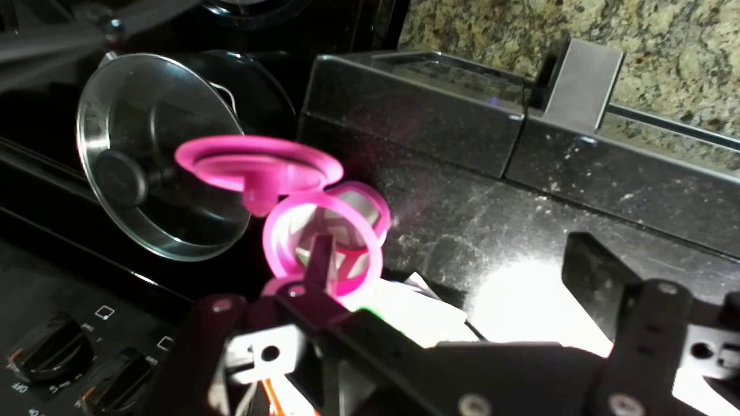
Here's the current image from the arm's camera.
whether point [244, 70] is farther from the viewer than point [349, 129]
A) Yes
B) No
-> A
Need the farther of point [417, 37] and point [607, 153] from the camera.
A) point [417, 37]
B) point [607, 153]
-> A
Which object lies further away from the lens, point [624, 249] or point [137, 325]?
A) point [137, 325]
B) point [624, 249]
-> A
